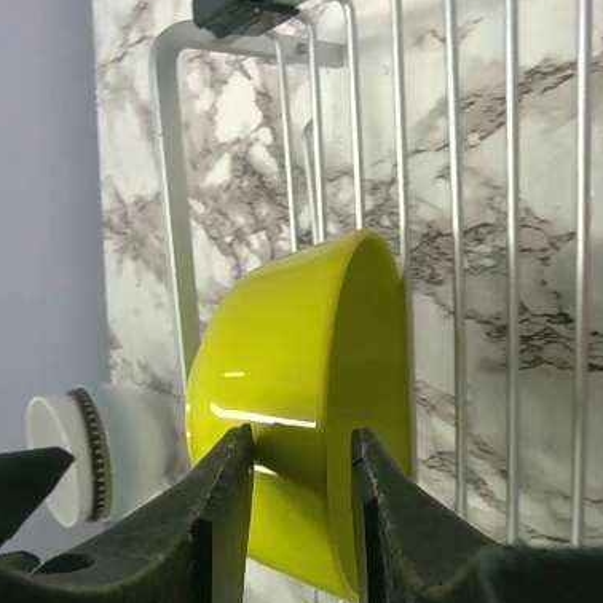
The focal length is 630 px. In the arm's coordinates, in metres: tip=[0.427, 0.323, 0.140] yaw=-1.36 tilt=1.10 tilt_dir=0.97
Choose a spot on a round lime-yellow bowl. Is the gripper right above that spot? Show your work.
Round lime-yellow bowl: at (300, 362)
Spot straight below the gripper: (307, 442)
Offset right in the picture ≈ -0.003 m
Offset up in the picture ≈ 0.018 m
Picture right, in the arm's axes = (cos(yaw), sin(yaw)) = (cos(-1.36), sin(-1.36)) = (0.209, -0.978)
Picture up, in the arm's axes = (-sin(yaw), cos(yaw)) = (0.978, 0.209)
Move = offset right × picture right + offset up × picture up = -0.003 × (0.209, -0.978) + 0.018 × (0.978, 0.209) = (0.017, 0.007) m
Goal = tip + move = (0.427, 0.323) + (0.017, 0.007) = (0.444, 0.330) m
Length of the move = √(0.017² + 0.007²) = 0.018 m
Lined up (within 0.02 m)? 0.018 < 0.02, so yes
